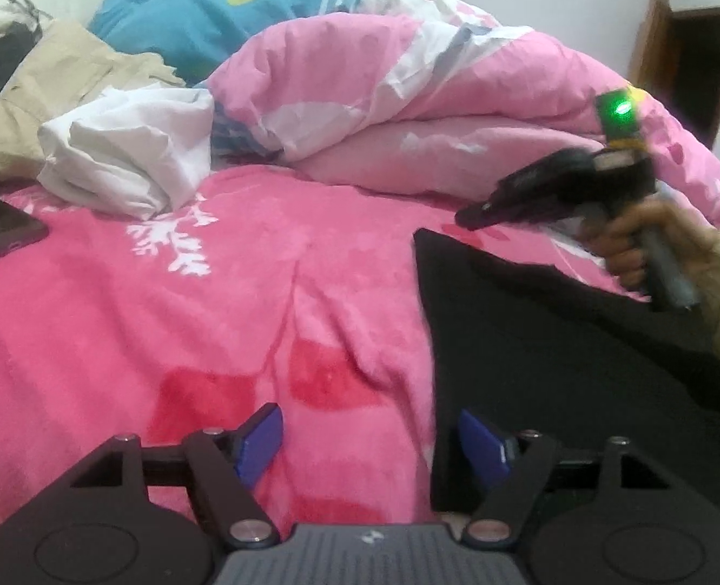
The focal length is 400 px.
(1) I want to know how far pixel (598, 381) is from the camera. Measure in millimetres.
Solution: 227 millimetres
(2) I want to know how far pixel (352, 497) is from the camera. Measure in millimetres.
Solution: 141 millimetres
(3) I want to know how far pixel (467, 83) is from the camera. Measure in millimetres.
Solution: 435 millimetres
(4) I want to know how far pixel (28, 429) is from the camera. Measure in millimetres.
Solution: 125 millimetres
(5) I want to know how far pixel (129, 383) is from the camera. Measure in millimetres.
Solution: 152 millimetres
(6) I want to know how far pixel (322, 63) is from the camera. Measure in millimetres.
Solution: 432 millimetres
